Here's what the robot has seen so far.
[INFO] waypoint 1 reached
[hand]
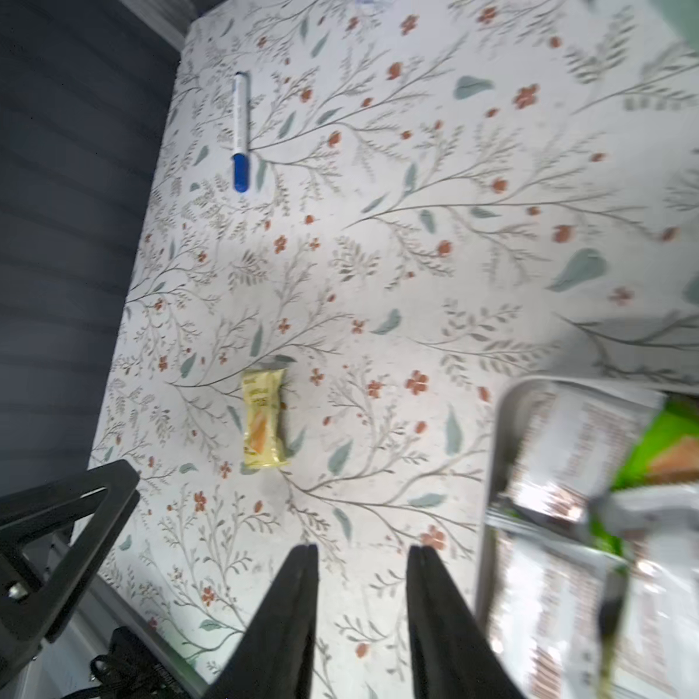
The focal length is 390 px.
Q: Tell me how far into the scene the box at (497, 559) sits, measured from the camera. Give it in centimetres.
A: approx. 19.2 cm
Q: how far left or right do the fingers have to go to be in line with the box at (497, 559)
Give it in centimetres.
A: right 6.4 cm
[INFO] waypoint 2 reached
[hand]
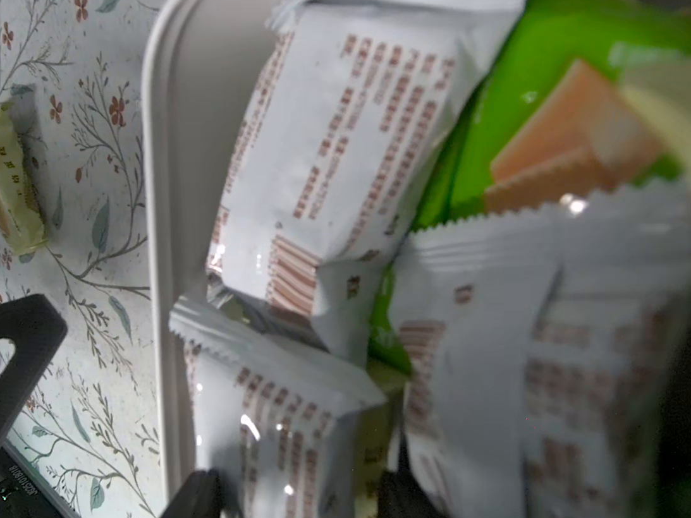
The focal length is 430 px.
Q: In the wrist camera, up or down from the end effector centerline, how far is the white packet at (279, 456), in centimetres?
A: up 2.3 cm
